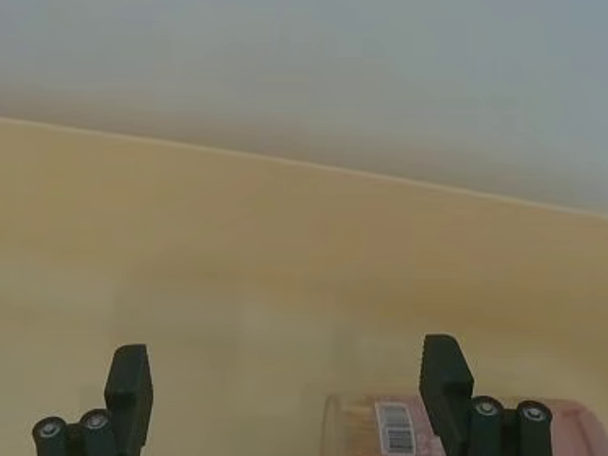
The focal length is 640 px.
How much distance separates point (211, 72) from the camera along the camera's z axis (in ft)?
0.69

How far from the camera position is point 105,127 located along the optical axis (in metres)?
0.24

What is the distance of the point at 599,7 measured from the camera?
183 mm

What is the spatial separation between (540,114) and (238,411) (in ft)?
0.46

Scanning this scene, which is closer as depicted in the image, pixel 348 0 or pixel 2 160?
pixel 348 0

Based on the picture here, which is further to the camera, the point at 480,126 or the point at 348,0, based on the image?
the point at 480,126

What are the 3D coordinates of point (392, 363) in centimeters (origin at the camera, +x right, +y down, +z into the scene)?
(3.2, 4.9, 23.4)

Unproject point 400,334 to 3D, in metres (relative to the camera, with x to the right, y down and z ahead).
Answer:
(0.035, 0.039, 0.236)

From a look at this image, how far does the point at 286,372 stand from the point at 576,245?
0.345 ft

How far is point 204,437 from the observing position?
21.4 centimetres

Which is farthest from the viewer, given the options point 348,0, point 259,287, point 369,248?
point 259,287

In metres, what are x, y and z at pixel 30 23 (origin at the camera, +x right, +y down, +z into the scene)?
(-0.091, -0.068, 0.207)

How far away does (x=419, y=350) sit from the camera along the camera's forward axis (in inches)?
9.29

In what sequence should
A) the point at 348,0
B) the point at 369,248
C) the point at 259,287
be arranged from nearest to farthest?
the point at 348,0 → the point at 369,248 → the point at 259,287

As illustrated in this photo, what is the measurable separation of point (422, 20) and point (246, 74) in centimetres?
5.7

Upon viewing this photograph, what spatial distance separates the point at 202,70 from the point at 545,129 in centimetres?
11.3

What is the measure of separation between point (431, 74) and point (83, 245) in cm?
13.4

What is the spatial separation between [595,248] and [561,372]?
58 mm

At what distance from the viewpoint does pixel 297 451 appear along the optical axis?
8.41 inches

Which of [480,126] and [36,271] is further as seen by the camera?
[36,271]

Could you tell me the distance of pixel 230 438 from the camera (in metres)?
0.21

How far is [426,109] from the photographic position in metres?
0.21

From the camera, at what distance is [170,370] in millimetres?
227
